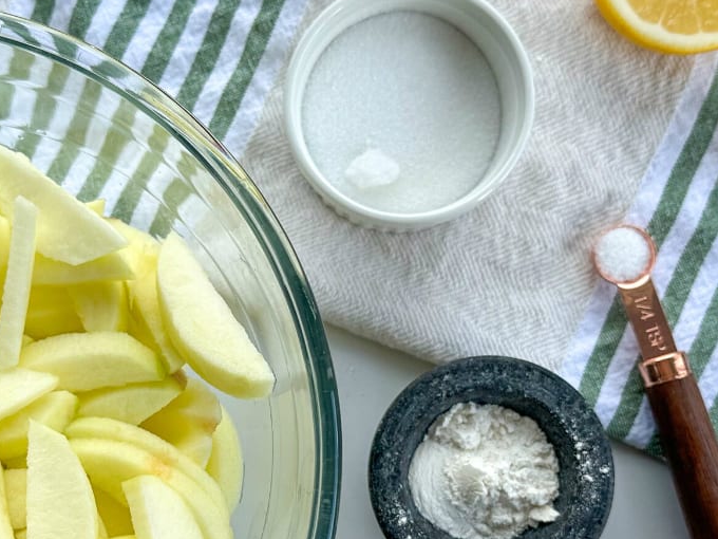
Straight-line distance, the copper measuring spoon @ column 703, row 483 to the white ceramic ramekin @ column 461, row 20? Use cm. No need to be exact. About 17 centimetres
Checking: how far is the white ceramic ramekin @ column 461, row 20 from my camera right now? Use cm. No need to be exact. About 52 centimetres
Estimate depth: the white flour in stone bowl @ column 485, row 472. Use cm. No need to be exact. About 49 centimetres
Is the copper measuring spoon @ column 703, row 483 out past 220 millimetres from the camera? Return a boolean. True
